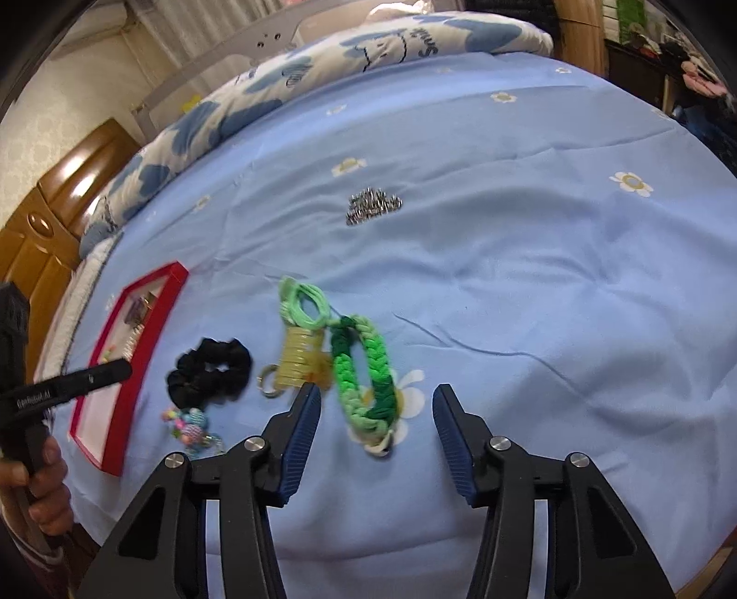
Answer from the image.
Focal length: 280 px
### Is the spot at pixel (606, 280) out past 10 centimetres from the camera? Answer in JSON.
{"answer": true}

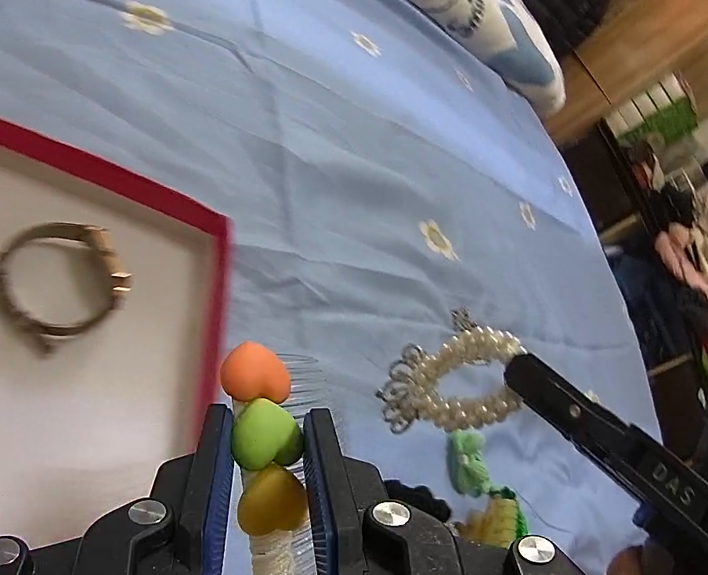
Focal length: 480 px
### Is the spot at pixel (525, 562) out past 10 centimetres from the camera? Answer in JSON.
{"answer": false}

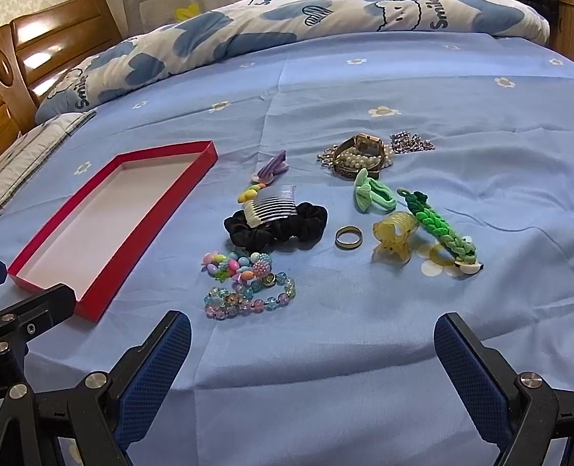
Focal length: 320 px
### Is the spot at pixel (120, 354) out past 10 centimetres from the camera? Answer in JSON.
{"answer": true}

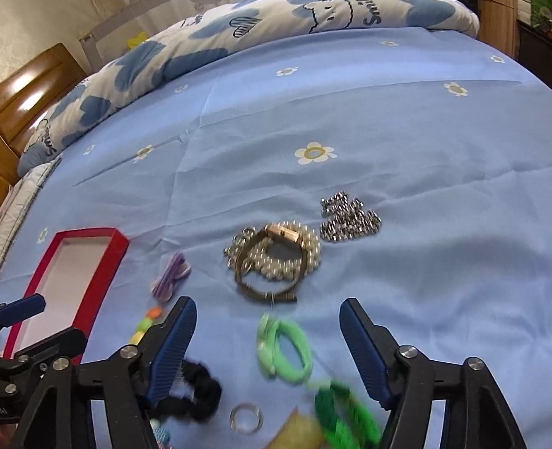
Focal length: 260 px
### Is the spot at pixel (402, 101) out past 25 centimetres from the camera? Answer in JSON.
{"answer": true}

